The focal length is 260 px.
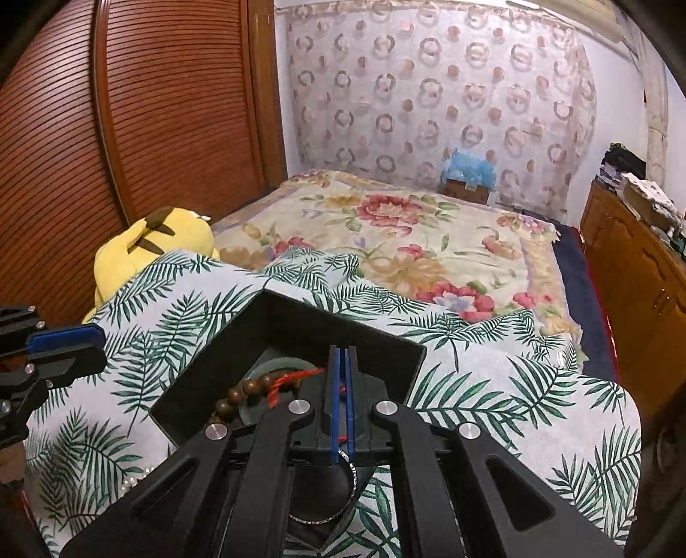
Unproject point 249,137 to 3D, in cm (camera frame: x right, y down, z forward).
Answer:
(-43.4, -71.5, 104.0)

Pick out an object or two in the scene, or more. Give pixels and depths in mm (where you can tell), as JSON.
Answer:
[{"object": "brown wooden bead bracelet", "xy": [245, 391]}, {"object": "pearl necklace", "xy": [129, 481]}, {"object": "yellow plush toy", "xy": [150, 245], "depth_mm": 538}, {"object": "wooden wardrobe", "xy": [150, 129], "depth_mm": 587}, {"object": "pale green bangle", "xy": [275, 365]}, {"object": "black open box", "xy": [322, 326], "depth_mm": 180}]

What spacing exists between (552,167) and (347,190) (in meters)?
1.481

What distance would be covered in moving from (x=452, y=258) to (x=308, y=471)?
77.5cm

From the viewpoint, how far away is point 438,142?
1576 mm

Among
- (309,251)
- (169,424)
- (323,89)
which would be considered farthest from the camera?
(323,89)

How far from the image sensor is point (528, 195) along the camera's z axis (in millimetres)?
1454

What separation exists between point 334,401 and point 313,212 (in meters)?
1.012

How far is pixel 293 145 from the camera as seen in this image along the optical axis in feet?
6.594

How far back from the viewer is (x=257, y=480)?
0.047 m

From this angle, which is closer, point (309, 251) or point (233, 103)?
point (309, 251)

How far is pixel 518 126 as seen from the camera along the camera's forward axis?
1.221 meters

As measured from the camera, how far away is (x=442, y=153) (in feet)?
5.311

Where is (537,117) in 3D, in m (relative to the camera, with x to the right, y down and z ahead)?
(1.302, -1.142, 1.100)

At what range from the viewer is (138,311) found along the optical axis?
266mm

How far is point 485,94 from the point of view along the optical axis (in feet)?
3.931

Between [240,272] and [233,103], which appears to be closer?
[240,272]

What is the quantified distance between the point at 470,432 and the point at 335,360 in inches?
2.34
